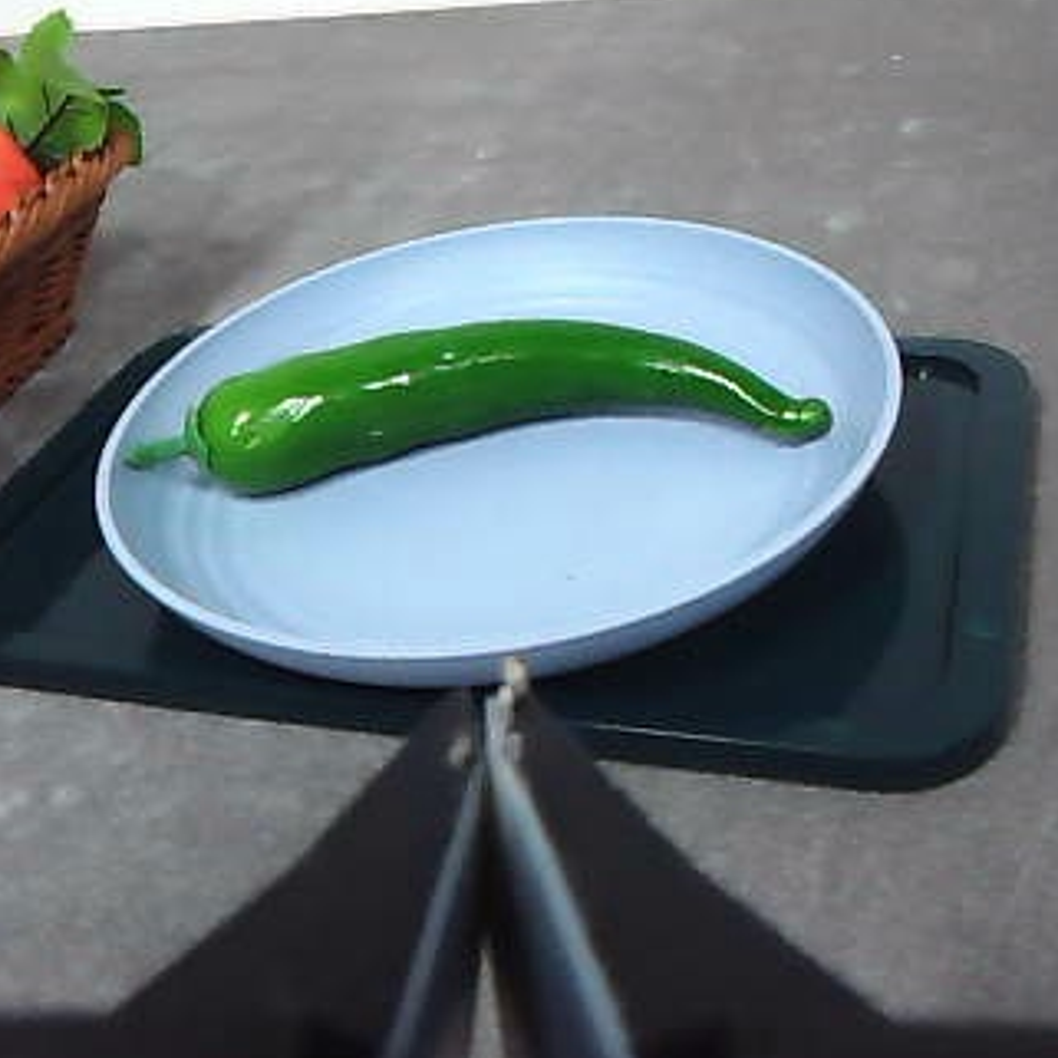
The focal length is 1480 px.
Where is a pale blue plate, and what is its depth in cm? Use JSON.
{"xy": [561, 545], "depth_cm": 35.1}
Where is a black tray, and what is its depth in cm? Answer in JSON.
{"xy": [868, 670], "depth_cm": 30.1}
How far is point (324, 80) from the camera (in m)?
0.709
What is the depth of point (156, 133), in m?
0.679
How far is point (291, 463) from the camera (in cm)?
37.7
